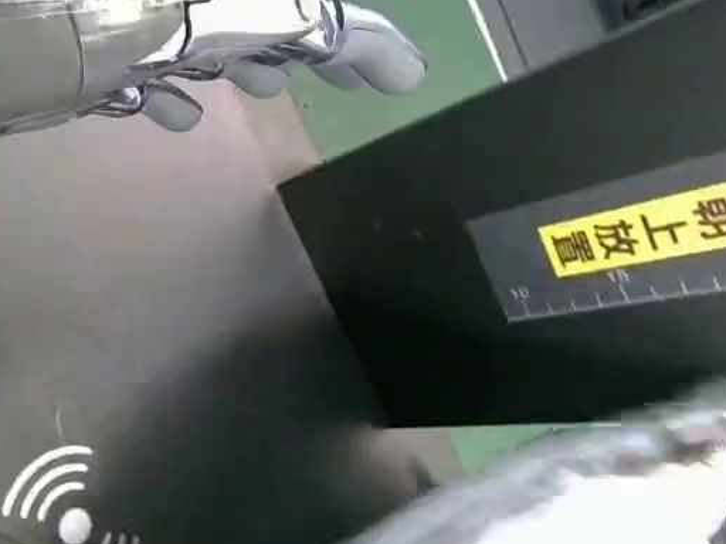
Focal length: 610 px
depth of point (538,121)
22.5 cm.

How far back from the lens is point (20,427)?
18.8 cm.

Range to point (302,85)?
34.8 cm.

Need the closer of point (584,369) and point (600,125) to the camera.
Point (600,125).

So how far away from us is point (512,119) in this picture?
23.0 cm.

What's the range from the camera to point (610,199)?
22.4 cm.

